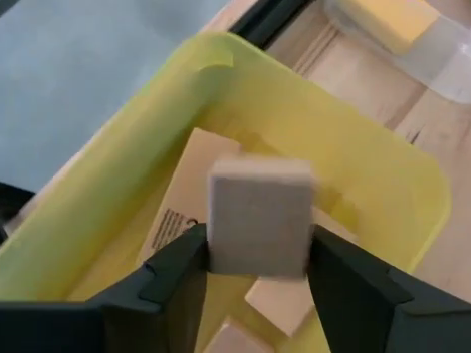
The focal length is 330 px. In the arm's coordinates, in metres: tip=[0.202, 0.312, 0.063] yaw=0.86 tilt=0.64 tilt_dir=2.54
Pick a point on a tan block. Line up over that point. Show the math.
Tan block: pixel (259, 223)
Going straight down, the gripper lands at: (262, 240)
Offset right in the picture ~ -0.001 m
Offset up in the picture ~ 0.002 m
Picture right, in the arm's axes = (cos(yaw), sin(yaw)) = (cos(0.86), sin(0.86)) = (0.652, 0.758)
Picture up, in the arm's axes = (-sin(yaw), cos(yaw)) = (-0.758, 0.652)
Move = offset right * picture right + offset up * picture up = -0.001 * (0.652, 0.758) + 0.002 * (-0.758, 0.652) = (-0.002, 0.001) m
Target = tip + move = (0.202, 0.312) + (-0.002, 0.001) = (0.200, 0.313) m
Length of the move = sqrt((-0.002)**2 + 0.001**2) = 0.002 m
Lined up before moving (within 0.02 m)? 0.002 < 0.02, so yes
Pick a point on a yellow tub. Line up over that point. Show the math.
Yellow tub: pixel (366, 150)
Going straight down, the gripper lands at: (262, 240)
Offset right in the picture ~ 0.046 m
Offset up in the picture ~ 0.041 m
Picture right, in the arm's axes = (cos(yaw), sin(yaw)) = (cos(0.86), sin(0.86)) = (0.652, 0.758)
Picture up, in the arm's axes = (-sin(yaw), cos(yaw)) = (-0.758, 0.652)
Move = offset right * picture right + offset up * picture up = 0.046 * (0.652, 0.758) + 0.041 * (-0.758, 0.652) = (-0.001, 0.062) m
Target = tip + move = (0.202, 0.312) + (-0.001, 0.062) = (0.201, 0.374) m
Length of the move = sqrt((-0.001)**2 + 0.062**2) = 0.062 m
Lined up before moving (within 0.02 m)? 0.062 >= 0.02, so no
